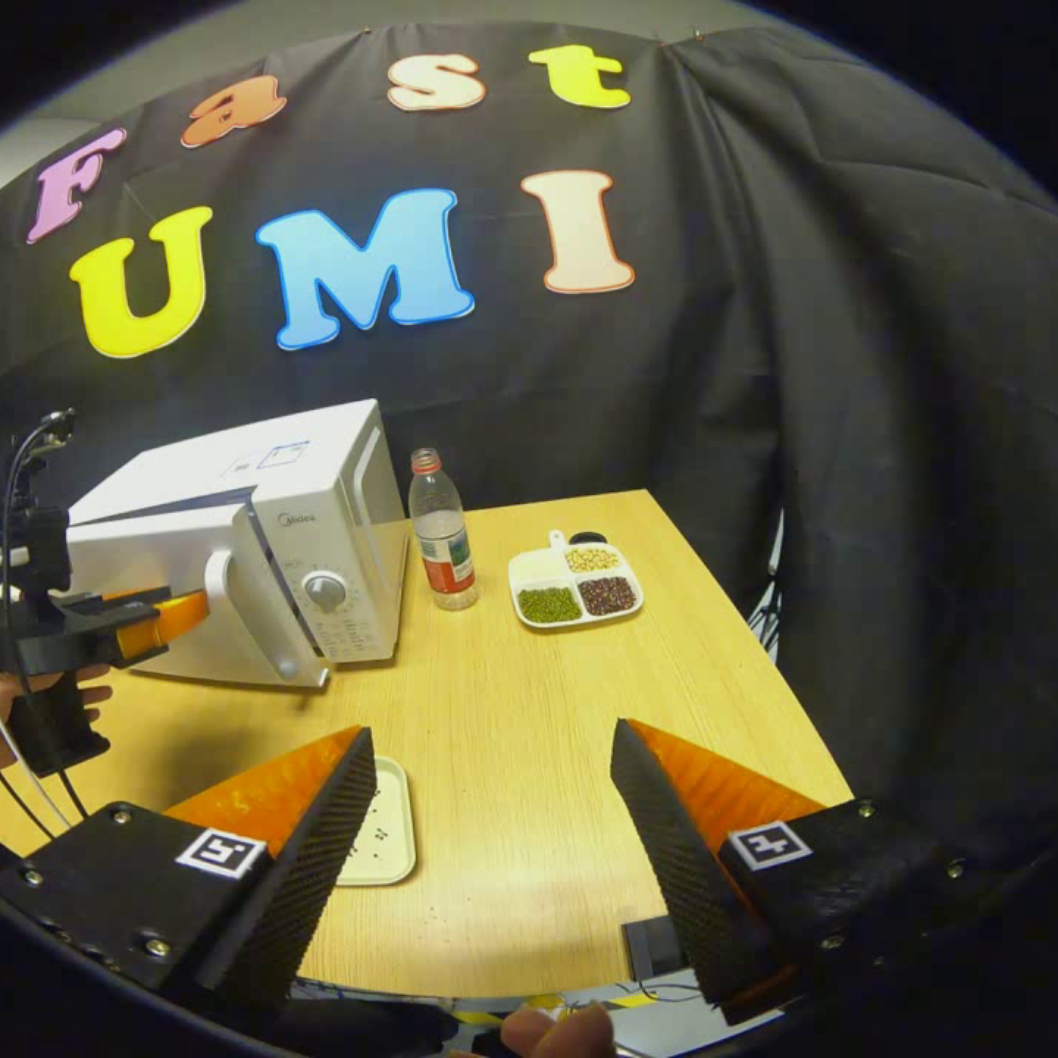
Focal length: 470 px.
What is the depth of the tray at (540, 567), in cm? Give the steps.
True size ≈ 15.8 cm
Edges: (510, 587), (629, 567)
Apparent size = √((629 − 510)² + (587 − 567)²) = 121 px
Distance = focal length × true size / apparent size = 470 × 15.8 / 121 = 61.4 cm
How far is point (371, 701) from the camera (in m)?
0.47
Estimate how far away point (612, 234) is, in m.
0.60
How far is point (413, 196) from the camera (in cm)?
54.8
